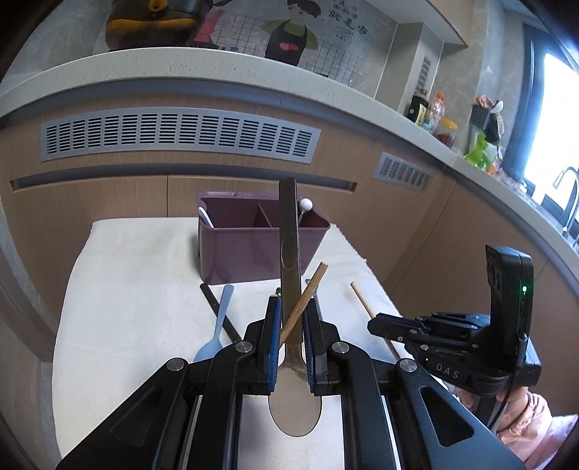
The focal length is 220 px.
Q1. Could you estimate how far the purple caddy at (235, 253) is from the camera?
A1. ~282 millimetres

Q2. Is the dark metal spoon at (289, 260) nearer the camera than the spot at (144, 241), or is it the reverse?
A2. the dark metal spoon at (289, 260)

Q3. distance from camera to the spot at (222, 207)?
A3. ~311 millimetres

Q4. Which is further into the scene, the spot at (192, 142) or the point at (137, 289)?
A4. the spot at (192, 142)

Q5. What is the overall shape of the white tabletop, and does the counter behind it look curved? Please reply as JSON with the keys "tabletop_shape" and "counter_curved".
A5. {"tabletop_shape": "rectangular", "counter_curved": true}

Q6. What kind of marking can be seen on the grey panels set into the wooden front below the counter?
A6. They are marked with rows of narrow dark slots, like air vents.

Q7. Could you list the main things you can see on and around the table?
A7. There is a purple container, a blue utensil, a black stick, some wooden sticks, a dark long-handled utensil and black gripper devices, with bottles on the counter behind.

